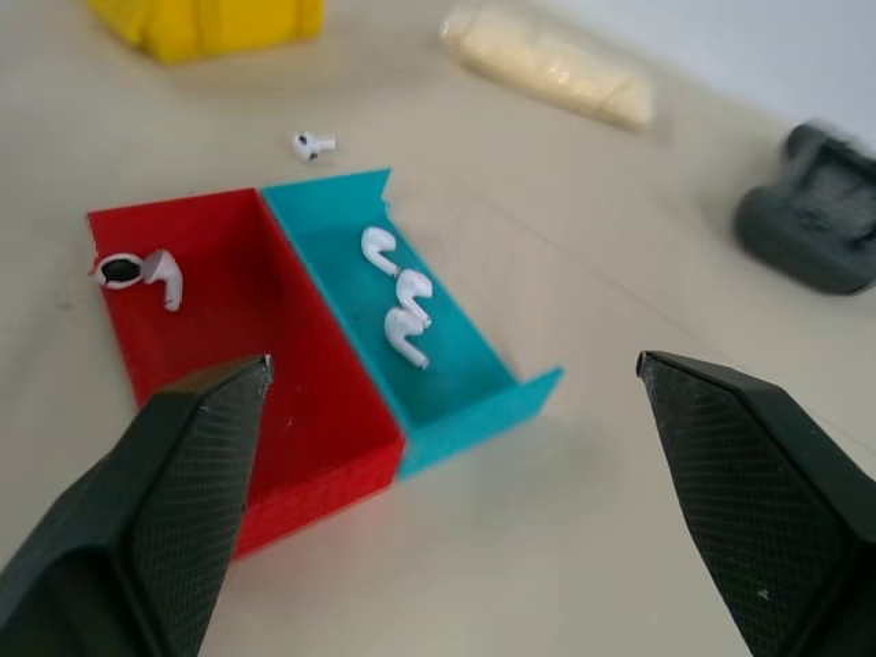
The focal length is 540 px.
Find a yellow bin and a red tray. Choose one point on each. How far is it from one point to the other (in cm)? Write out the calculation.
Yellow bin: at (178, 30), depth: about 36.6 cm
Red tray: at (253, 318), depth: about 26.0 cm
Difference in the image plane: about 21.8 cm
Depth difference = 36.6 - 26.0 = 10.6 cm
Distance = sqrt(difference in the image plane^2 + depth difference^2) = sqrt(21.8^2 + 10.6^2) = 24.2 cm
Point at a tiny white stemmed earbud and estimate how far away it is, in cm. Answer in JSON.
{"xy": [403, 325], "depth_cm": 27.1}
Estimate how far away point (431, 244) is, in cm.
33.5
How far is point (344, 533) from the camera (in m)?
0.207
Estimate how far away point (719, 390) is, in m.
0.077
